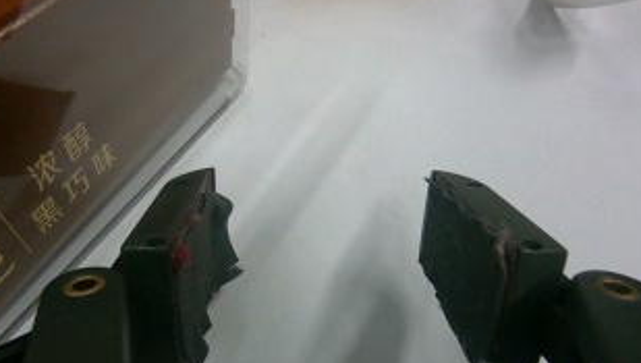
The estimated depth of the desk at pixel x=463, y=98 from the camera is 7 in.
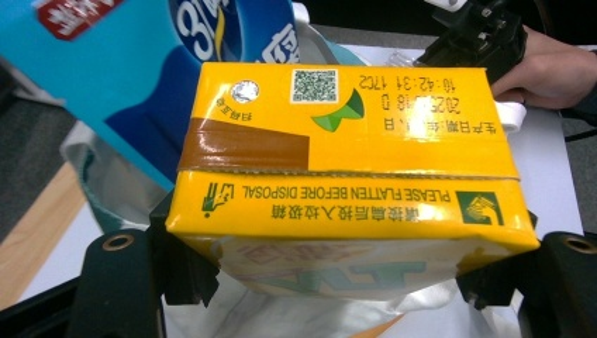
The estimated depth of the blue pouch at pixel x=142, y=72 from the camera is 5 in.
